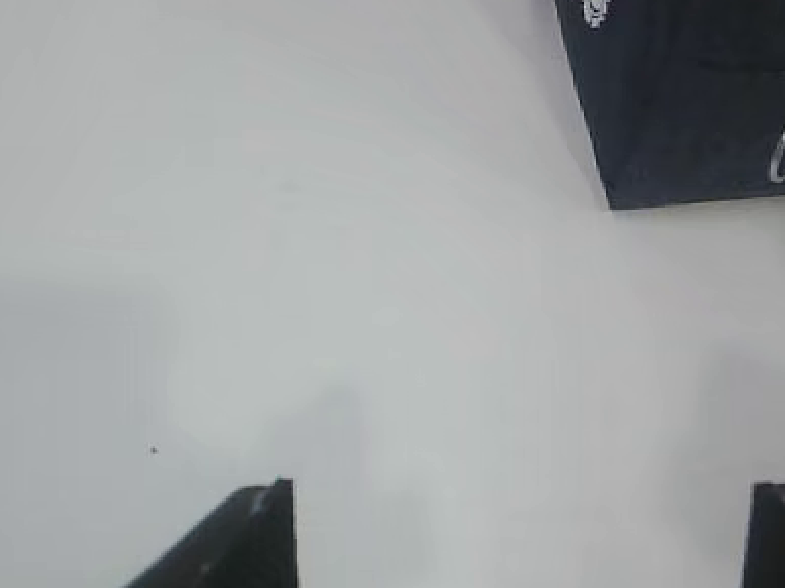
Operator: L/R offset to the bag at (747, 11) from the tips?
Robot: Right by 7.9 centimetres.
Operator: Quick check: fingertips to the bag at (747, 11), along the approach axis, how far?
Robot: 25.0 centimetres.
Operator: How far vertically does the bag at (747, 11) sit from the gripper's forward line, in the gripper's own frame?
Robot: Up by 4.0 centimetres.
